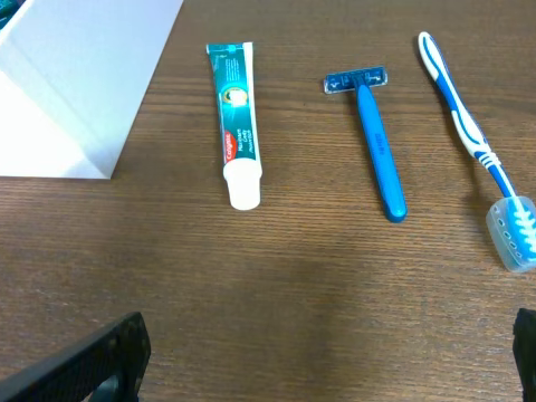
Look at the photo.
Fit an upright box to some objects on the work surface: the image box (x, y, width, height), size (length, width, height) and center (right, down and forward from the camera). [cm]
- toothpaste tube: [207, 42, 55, 168]; [13.8, 3.0, 2.2]; [-1.9, -5.8, 24.1] cm

